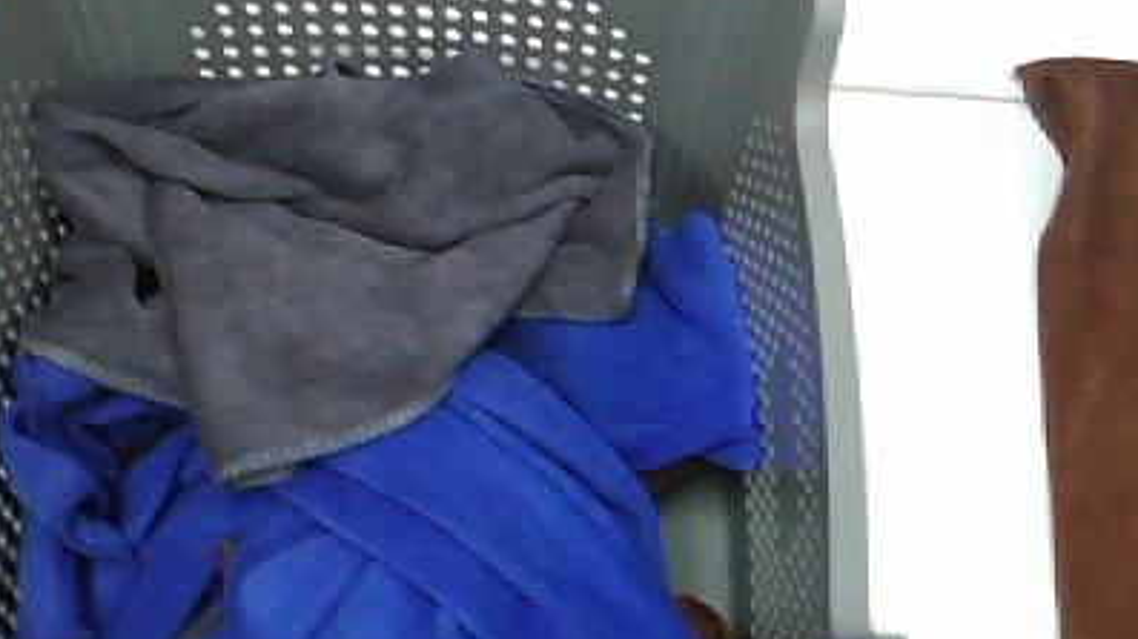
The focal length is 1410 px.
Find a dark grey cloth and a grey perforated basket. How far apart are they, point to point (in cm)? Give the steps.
Dark grey cloth: pixel (293, 253), depth ≈ 49.8 cm
Grey perforated basket: pixel (695, 18), depth ≈ 51.8 cm
Offset in the image plane ≈ 16.7 cm
Depth offset = 51.8 - 49.8 = 2.0 cm
Straight-line distance = √(offset in the image plane² + depth offset²) = √(16.7² + 2.0²) = 16.8 cm
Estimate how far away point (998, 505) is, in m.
0.583
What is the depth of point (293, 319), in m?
0.482
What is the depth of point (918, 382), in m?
0.605
